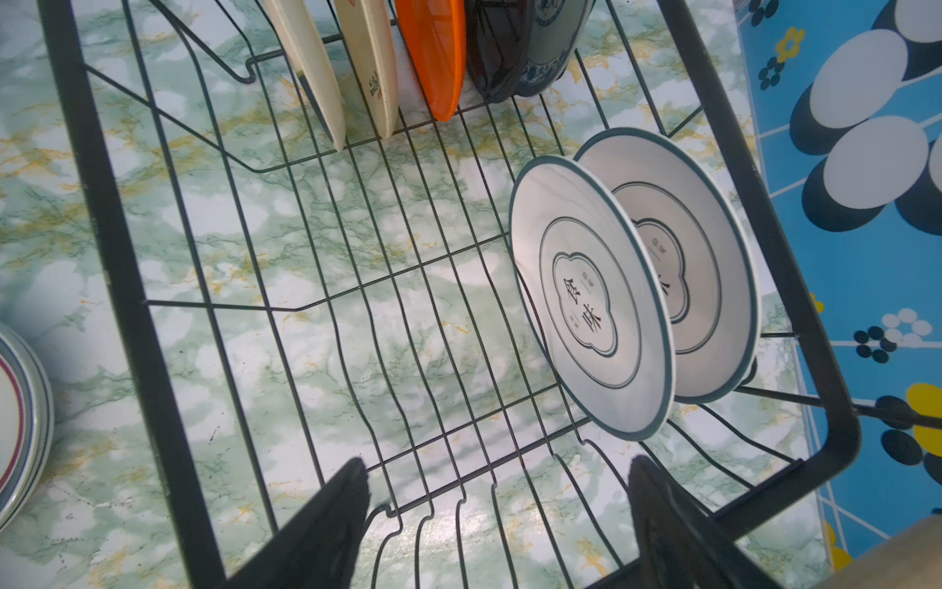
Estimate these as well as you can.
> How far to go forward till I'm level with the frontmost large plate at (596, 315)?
11.3 centimetres.
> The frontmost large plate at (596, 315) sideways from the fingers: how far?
Estimate: 6.5 centimetres to the right.
